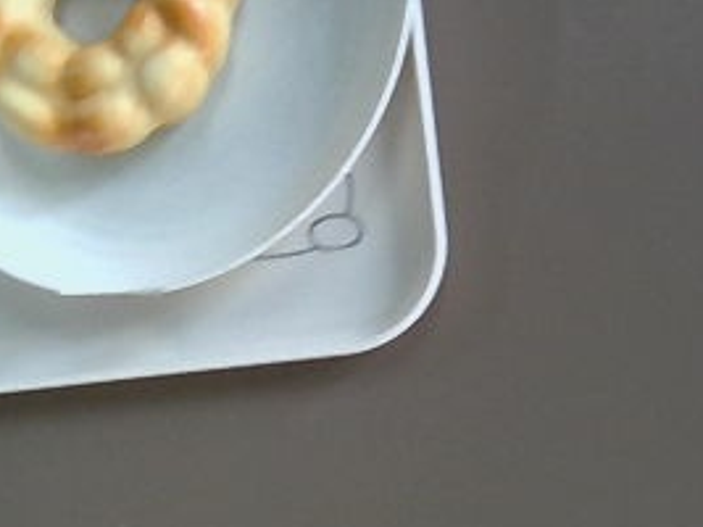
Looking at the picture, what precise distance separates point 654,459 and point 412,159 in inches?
4.77

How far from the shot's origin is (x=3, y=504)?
1.411 ft

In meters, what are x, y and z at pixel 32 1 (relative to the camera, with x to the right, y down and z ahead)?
(-0.109, -0.089, 0.423)

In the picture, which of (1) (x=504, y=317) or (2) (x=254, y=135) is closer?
(1) (x=504, y=317)

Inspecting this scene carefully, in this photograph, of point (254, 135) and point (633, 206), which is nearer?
point (633, 206)

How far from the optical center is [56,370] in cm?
42.9

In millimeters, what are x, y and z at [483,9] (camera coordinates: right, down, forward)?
(42, -81, 399)

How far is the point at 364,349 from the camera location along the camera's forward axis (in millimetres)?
386

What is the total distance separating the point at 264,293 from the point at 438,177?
70 mm

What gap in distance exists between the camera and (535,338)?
14.98 inches

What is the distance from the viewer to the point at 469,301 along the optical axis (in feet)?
1.273

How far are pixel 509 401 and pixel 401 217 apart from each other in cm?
6.9

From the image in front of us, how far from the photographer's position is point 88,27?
0.435 m

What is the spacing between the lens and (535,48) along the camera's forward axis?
1.287ft

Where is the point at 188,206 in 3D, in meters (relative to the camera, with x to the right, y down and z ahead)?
(-0.056, -0.019, 0.418)

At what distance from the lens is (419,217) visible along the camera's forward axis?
1.294 feet

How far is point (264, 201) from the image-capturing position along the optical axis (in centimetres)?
40.6

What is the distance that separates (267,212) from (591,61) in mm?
112

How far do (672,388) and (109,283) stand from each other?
18.5 centimetres

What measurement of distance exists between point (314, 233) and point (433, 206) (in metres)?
0.042
